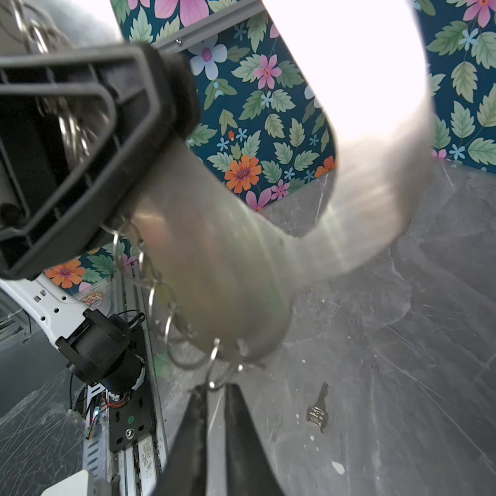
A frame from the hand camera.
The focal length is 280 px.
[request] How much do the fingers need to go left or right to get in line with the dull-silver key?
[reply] 129 mm right
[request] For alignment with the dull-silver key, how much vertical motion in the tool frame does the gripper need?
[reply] 256 mm down
